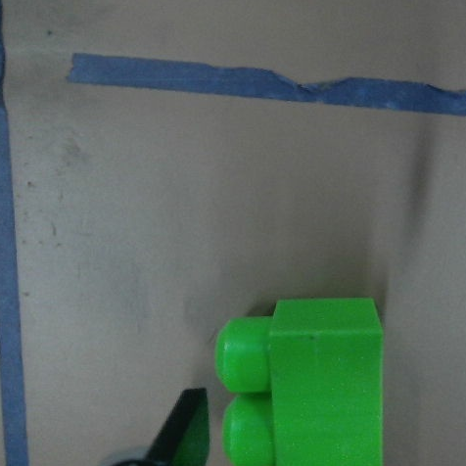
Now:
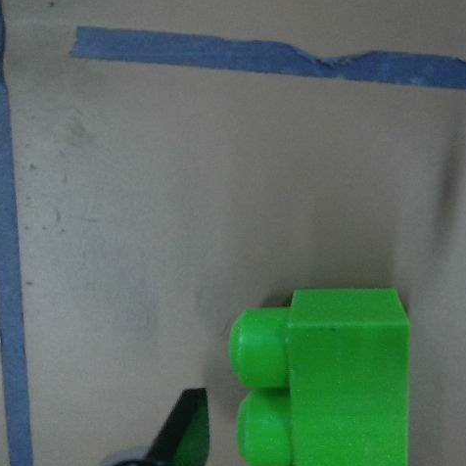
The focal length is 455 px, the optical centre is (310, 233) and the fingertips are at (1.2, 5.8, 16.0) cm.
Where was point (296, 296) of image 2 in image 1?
[278, 305]
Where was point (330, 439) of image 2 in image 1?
[309, 440]
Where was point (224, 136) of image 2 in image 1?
[211, 156]
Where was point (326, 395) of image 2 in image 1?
[305, 399]
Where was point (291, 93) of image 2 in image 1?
[273, 116]
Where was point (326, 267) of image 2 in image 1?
[307, 278]
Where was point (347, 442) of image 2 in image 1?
[325, 443]
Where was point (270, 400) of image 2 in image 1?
[254, 404]
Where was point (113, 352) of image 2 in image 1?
[106, 359]
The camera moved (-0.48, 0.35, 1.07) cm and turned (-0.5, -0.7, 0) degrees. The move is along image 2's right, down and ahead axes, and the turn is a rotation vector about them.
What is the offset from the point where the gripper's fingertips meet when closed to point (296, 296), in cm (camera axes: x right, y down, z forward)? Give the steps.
Match in image 1: (278, 305)
Lens distortion: small
Without the rotation = (278, 305) rotated by (0.5, 0.7, 0) degrees = (284, 301)
Parallax in x = 284 − 296 = -12 px
Pixels from centre = 284 − 310 = -26 px
Depth = (focal length × move right − pixels from centre × move ahead) ÷ parallax = (455 × (-0.48) − (-26) × 1.07) ÷ (-12) = (-218.4 − (-27.82)) ÷ (-12) = -190.58 ÷ (-12) = 15.9 cm
Right of the camera = (x − centre x) × depth ÷ focal length = (296 − 310) × 15.9 ÷ 455 = -0.5 cm
Down from the camera = (y − centre y) × depth ÷ focal length = (296 − 233) × 15.9 ÷ 455 = 2.2 cm
From the fingertips = (right, down, depth) − fingertips = (-0.5, 2.2, 15.9) − (1.2, 5.8, 16.0) = (-1.7, -3.6, -0.1) cm
Would the fingertips close on that exact spot? no
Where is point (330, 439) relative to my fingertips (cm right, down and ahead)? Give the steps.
Match in image 1: (309, 440)
Lens distortion: small
Without the rotation = (309, 440) rotated by (0.5, 0.7, 0) degrees = (315, 435)
Parallax in x = 315 − 330 = -15 px
Pixels from centre = 315 − 310 = 5 px
Depth = (focal length × move right − pixels from centre × move ahead) ÷ parallax = (455 × (-0.48) − 5 × 1.07) ÷ (-15) = (-218.4 − 5.35) ÷ (-15) = -223.75 ÷ (-15) = 14.9 cm
Right of the camera = (x − centre x) × depth ÷ focal length = (330 − 310) × 14.9 ÷ 455 = 0.7 cm
Down from the camera = (y − centre y) × depth ÷ focal length = (439 − 233) × 14.9 ÷ 455 = 6.7 cm
From the fingertips = (right, down, depth) − fingertips = (0.7, 6.7, 14.9) − (1.2, 5.8, 16.0) = (-0.5, 0.9, -1.1) cm
Would the fingertips close on that exact spot? yes
